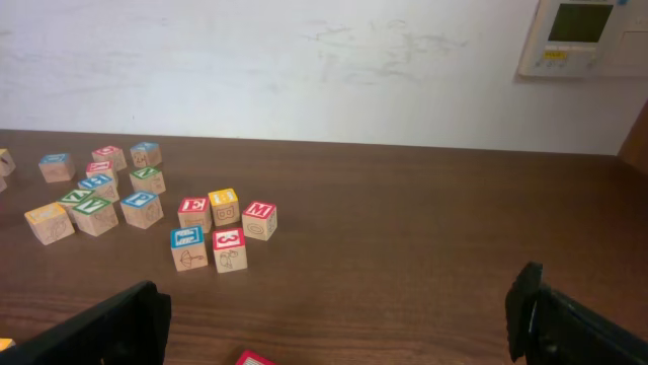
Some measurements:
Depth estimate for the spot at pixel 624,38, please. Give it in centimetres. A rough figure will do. 52 cm
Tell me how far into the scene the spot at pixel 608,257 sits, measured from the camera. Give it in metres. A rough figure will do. 0.38 m
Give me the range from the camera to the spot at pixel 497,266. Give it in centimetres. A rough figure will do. 35 cm
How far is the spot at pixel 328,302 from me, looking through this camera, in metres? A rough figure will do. 0.30 m
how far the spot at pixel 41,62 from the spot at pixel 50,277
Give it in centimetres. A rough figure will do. 45 cm
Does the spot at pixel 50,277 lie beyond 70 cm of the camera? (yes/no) no
